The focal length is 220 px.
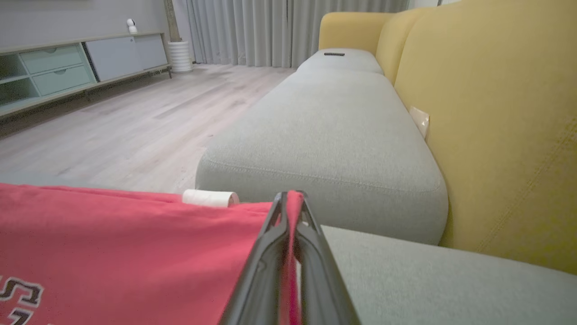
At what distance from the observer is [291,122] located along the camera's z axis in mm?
584

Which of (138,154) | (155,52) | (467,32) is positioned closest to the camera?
(467,32)

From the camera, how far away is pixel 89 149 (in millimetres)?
1225

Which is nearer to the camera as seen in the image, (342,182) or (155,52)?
(342,182)

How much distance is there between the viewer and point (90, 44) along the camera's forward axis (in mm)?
1733

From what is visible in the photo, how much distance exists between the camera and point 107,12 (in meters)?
2.132

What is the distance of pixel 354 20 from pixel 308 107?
2.100 metres

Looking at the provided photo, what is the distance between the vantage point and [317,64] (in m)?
1.391

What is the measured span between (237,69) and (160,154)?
2.463 metres

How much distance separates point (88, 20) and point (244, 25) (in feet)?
6.102

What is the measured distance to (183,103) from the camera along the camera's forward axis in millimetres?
1887

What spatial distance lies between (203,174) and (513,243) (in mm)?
590

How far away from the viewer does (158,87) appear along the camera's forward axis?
92.11 inches

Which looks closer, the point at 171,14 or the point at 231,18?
the point at 171,14

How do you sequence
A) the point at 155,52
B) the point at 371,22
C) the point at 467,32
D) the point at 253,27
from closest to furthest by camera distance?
the point at 467,32 → the point at 371,22 → the point at 155,52 → the point at 253,27

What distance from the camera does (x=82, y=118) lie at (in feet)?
5.302

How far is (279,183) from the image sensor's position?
0.457 meters

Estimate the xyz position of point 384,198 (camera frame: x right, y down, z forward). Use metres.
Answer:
(0.182, 0.035, 0.423)

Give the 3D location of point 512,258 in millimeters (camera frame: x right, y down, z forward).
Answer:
(369, 130, 351)

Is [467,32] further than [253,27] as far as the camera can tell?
No

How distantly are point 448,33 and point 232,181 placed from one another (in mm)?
733

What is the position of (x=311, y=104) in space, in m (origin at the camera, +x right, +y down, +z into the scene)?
(0.070, -0.239, 0.695)

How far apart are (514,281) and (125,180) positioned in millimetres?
1249
